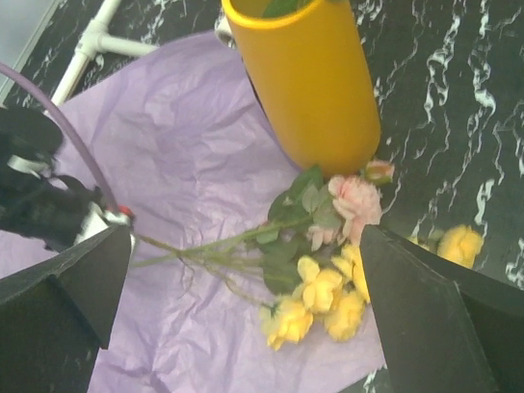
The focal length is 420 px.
Operator: Estimate how far the vase at (x=299, y=47) sits to the left or right of the gripper tips. I need it in centimeters. No need to be exact. Reply in plain English.
Robot: Relative to the jaws, the side-to-side position of the vase at (x=299, y=47) is 5 cm to the right.
